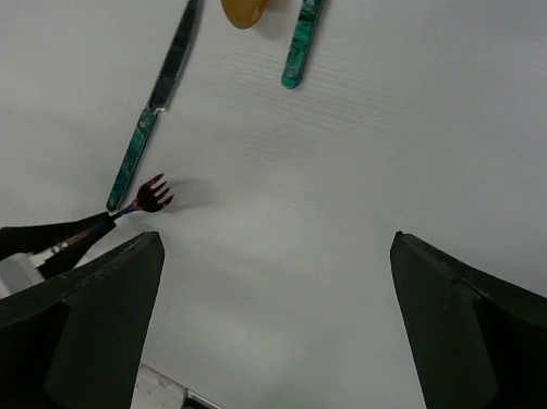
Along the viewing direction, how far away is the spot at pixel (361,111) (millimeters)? It's about 284 mm away.
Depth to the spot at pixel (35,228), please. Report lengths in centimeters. 32.3 cm, roughly.
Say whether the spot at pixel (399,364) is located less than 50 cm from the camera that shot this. Yes.
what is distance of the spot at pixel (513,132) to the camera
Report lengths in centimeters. That's 24.9 cm.
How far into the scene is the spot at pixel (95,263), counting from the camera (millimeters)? Looks like 112 mm.
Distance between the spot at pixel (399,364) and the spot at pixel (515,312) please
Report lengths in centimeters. My estimate is 28.3 cm.
